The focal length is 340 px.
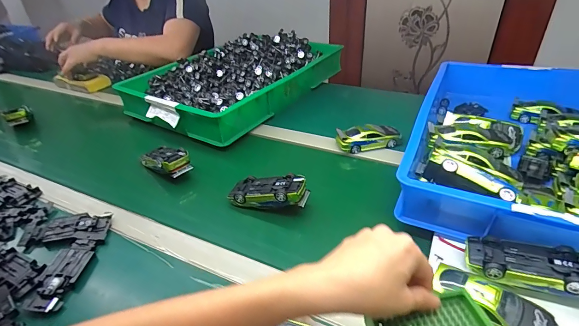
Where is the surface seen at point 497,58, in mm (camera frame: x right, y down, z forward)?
(916, -460, 1495)

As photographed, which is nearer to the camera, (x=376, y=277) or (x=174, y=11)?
(x=376, y=277)

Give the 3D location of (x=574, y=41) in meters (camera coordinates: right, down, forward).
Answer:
(1.060, -0.451, 1.265)

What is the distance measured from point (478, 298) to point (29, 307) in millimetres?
514

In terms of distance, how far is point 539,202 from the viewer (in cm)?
45.5

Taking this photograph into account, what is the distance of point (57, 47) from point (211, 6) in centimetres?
52.9

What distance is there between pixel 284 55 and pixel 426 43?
3.177 feet

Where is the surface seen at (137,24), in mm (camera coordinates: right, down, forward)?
(-509, -463, 1135)

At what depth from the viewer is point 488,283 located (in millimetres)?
362

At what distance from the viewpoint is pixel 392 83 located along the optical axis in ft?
5.707

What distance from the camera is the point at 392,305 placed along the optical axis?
248 mm

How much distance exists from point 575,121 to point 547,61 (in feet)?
3.013

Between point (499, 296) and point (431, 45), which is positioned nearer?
point (499, 296)

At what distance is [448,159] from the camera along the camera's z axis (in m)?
0.465

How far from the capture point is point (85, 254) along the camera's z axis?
47.6 centimetres

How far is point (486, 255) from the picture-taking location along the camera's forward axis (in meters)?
0.402

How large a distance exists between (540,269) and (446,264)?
0.098 meters

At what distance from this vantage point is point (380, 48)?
1670 mm

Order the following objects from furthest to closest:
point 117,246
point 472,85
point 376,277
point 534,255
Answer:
point 472,85 > point 117,246 > point 534,255 > point 376,277

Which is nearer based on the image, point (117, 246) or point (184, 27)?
point (117, 246)

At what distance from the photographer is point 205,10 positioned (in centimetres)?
121.0

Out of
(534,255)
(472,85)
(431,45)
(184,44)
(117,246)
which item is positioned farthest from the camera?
(431,45)

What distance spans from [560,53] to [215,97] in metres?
1.358
